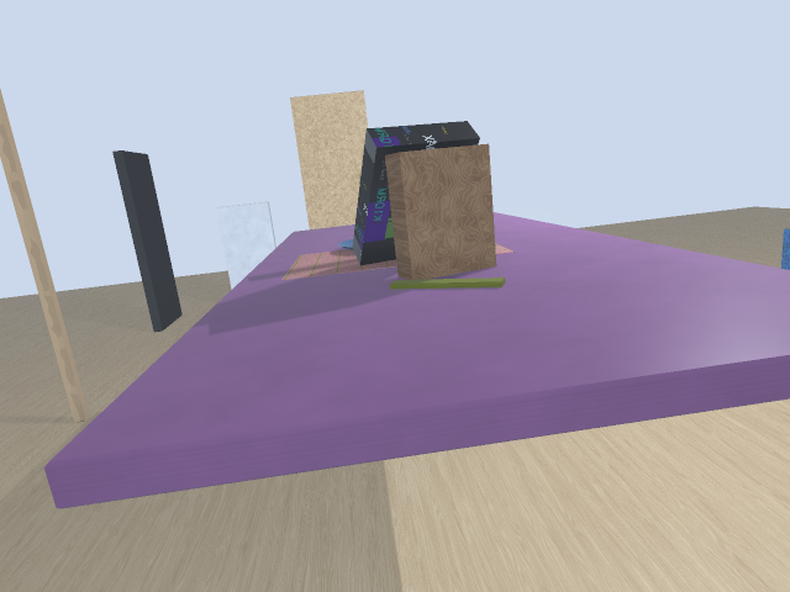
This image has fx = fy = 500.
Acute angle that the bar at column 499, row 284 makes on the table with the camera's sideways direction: 22°
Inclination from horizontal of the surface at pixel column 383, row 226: 50°
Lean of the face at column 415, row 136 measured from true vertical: 50°
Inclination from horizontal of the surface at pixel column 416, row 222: 90°
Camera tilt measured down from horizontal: 13°
